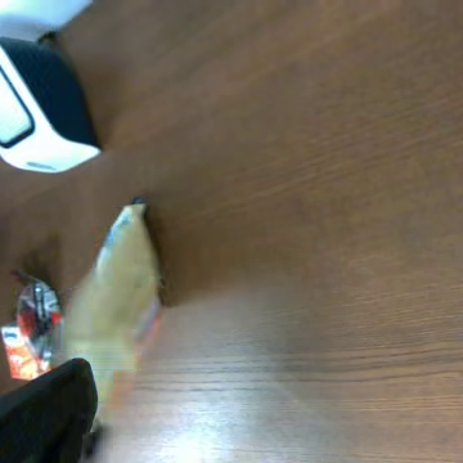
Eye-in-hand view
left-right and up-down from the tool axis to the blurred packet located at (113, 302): Left: 189 millimetres / down: 176 millimetres
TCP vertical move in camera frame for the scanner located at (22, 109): Up
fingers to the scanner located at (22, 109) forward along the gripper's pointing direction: 331 millimetres
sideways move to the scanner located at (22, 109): Left: 261 millimetres
